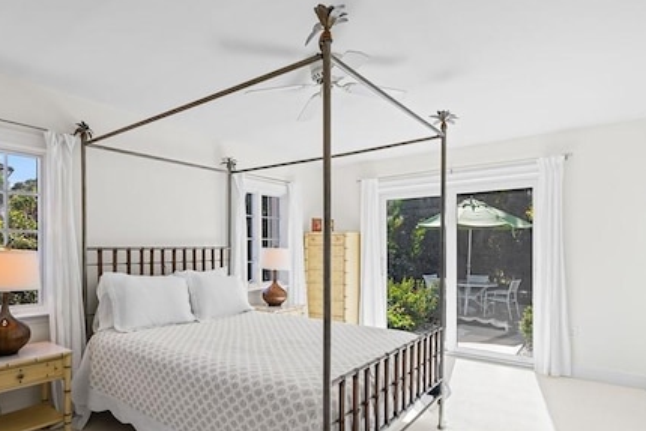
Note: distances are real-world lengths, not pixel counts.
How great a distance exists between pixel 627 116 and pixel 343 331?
336 centimetres

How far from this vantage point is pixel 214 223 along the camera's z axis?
450 centimetres

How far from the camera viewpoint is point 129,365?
2609mm

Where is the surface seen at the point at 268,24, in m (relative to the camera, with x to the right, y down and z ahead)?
(-0.31, -1.02, 2.37)

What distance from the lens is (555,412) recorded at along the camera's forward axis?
3.56 m

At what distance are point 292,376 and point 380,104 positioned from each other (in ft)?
7.95

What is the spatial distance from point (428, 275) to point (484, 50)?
11.1ft

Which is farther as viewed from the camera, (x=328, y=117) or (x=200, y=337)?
(x=200, y=337)

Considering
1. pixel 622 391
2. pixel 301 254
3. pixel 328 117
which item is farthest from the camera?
pixel 301 254

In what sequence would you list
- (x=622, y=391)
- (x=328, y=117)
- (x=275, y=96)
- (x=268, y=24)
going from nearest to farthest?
(x=328, y=117) < (x=268, y=24) < (x=275, y=96) < (x=622, y=391)

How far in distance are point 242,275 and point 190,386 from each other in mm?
2486

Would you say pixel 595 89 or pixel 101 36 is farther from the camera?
pixel 595 89

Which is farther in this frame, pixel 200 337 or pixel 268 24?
pixel 200 337

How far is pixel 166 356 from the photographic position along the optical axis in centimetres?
245

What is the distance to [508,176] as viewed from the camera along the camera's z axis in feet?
16.7

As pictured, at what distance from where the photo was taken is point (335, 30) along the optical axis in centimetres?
245

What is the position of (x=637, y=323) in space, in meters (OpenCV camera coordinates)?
(2.94, 1.05, 4.35)

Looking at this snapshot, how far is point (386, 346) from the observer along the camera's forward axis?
8.98 ft

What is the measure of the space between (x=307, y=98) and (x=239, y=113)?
67cm

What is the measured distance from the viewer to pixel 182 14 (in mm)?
2221

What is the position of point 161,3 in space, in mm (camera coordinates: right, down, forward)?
(-814, -1048, 2123)

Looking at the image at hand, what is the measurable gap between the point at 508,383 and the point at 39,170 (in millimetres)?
4599

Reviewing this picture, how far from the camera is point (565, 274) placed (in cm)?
466
